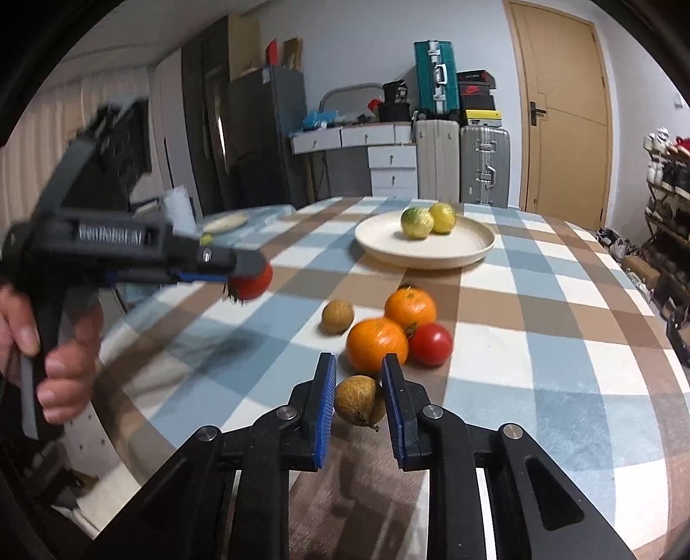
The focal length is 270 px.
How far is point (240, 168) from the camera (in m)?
2.086
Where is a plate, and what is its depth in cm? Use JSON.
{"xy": [379, 234], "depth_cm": 40.0}
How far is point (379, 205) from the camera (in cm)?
59.3
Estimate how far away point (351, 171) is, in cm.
223.7
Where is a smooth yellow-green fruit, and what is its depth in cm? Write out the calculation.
Location: (418, 222)
Edge pixels: (401, 223), (434, 223)
Size in pixels = 434 - 401 = 33 px
True size ≈ 4.7 cm
Distance from the camera = focal length * true size / size in pixels = 270 * 4.7 / 33 = 38.5 cm
